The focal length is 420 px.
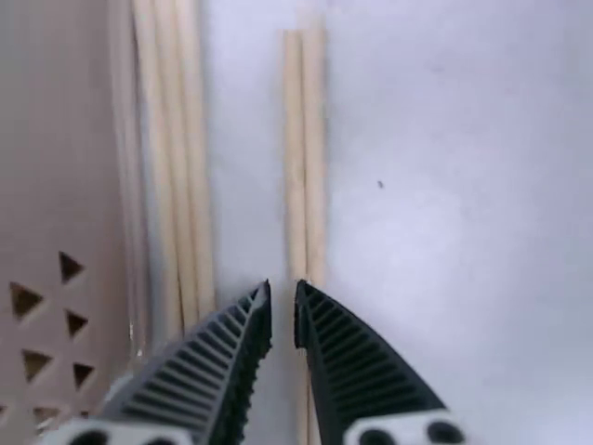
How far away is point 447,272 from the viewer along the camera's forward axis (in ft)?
0.44

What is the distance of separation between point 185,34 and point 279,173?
50 millimetres

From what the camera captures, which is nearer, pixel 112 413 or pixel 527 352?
pixel 112 413

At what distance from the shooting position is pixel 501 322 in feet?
0.46

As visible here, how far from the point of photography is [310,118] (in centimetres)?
12.0

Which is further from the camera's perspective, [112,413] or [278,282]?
[278,282]

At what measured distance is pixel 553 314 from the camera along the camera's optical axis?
13.7 cm

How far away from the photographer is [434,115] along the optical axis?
119 mm

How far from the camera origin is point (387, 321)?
0.14 meters

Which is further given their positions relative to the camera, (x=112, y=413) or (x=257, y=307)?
(x=257, y=307)

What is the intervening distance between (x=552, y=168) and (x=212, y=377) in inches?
4.29

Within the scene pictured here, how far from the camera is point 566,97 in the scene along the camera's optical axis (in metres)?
0.12

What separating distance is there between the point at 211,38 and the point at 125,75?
0.106 ft

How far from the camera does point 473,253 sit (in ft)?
0.43

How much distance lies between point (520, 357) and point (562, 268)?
0.110 feet

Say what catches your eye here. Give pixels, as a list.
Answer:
- basket [46,232]

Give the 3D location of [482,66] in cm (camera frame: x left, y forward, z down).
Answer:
(-5.0, 11.4, -4.2)

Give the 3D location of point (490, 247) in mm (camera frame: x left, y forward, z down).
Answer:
(-59, 131, 8)
